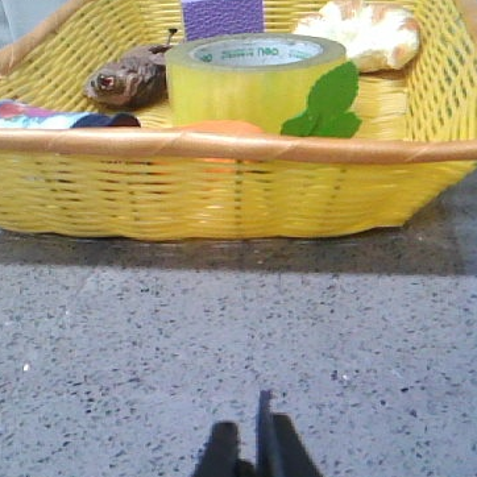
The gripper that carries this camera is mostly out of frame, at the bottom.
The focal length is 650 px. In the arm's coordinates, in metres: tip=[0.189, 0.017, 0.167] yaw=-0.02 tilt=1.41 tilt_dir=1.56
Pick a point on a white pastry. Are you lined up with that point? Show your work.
White pastry: pixel (364, 32)
Spot straight below the gripper: below the image
Error right in the image ~ 0.085 m
Error up in the image ~ 0.418 m
Image right, in the arm's axes = (cos(yaw), sin(yaw)) = (cos(-0.02), sin(-0.02)) = (1.000, -0.020)
Image up, in the arm's axes = (-sin(yaw), cos(yaw)) = (0.020, 1.000)
Move = error right * image right + error up * image up = 0.085 * (1.000, -0.020) + 0.418 * (0.020, 1.000) = (0.093, 0.416) m
New position = tip + move = (0.189, 0.017) + (0.093, 0.416) = (0.282, 0.433) m
Length of the move = sqrt(0.093**2 + 0.416**2) = 0.426 m
Lined up (within 0.02 m)? 0.426 >= 0.02, so no
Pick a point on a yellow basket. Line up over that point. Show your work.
Yellow basket: pixel (219, 189)
Spot straight below the gripper: below the image
Error right in the image ~ -0.013 m
Error up in the image ~ 0.169 m
Image right, in the arm's axes = (cos(yaw), sin(yaw)) = (cos(-0.02), sin(-0.02)) = (1.000, -0.020)
Image up, in the arm's axes = (-sin(yaw), cos(yaw)) = (0.020, 1.000)
Move = error right * image right + error up * image up = -0.013 * (1.000, -0.020) + 0.169 * (0.020, 1.000) = (-0.010, 0.169) m
New position = tip + move = (0.189, 0.017) + (-0.010, 0.169) = (0.179, 0.186) m
Length of the move = sqrt((-0.010)**2 + 0.169**2) = 0.169 m
Lined up to begin with (within 0.02 m)? 0.169 >= 0.02, so no
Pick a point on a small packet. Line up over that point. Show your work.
Small packet: pixel (41, 117)
Spot straight below the gripper: below the image
Error right in the image ~ -0.098 m
Error up in the image ~ 0.223 m
Image right, in the arm's axes = (cos(yaw), sin(yaw)) = (cos(-0.02), sin(-0.02)) = (1.000, -0.020)
Image up, in the arm's axes = (-sin(yaw), cos(yaw)) = (0.020, 1.000)
Move = error right * image right + error up * image up = -0.098 * (1.000, -0.020) + 0.223 * (0.020, 1.000) = (-0.094, 0.225) m
New position = tip + move = (0.189, 0.017) + (-0.094, 0.225) = (0.095, 0.242) m
Length of the move = sqrt((-0.094)**2 + 0.225**2) = 0.244 m
Lined up to begin with (within 0.02 m)? 0.244 >= 0.02, so no
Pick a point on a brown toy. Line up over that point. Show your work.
Brown toy: pixel (128, 79)
Spot straight below the gripper: below the image
Error right in the image ~ -0.084 m
Error up in the image ~ 0.378 m
Image right, in the arm's axes = (cos(yaw), sin(yaw)) = (cos(-0.02), sin(-0.02)) = (1.000, -0.020)
Image up, in the arm's axes = (-sin(yaw), cos(yaw)) = (0.020, 1.000)
Move = error right * image right + error up * image up = -0.084 * (1.000, -0.020) + 0.378 * (0.020, 1.000) = (-0.076, 0.380) m
New position = tip + move = (0.189, 0.017) + (-0.076, 0.380) = (0.113, 0.397) m
Length of the move = sqrt((-0.076)**2 + 0.380**2) = 0.388 m
Lined up to begin with (within 0.02 m)? 0.388 >= 0.02, so no
